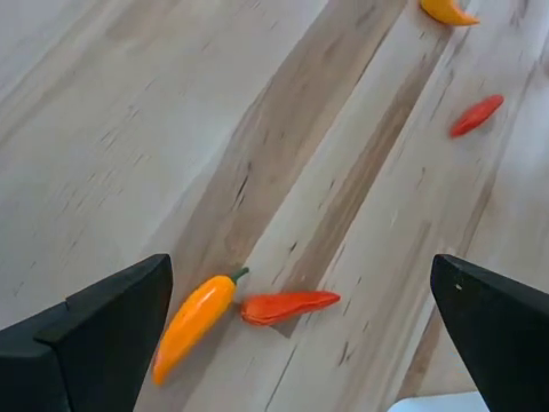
### If the red pepper seen at (477, 115) and the yellow-orange pepper seen at (199, 313) are sorted by x with reverse=False, which ends up last, the red pepper seen at (477, 115) or the yellow-orange pepper seen at (199, 313)?
The red pepper.

### To get rid of the red pepper seen at (477, 115) with a single half-width crop, which side should I cut away, right or left?
Right.

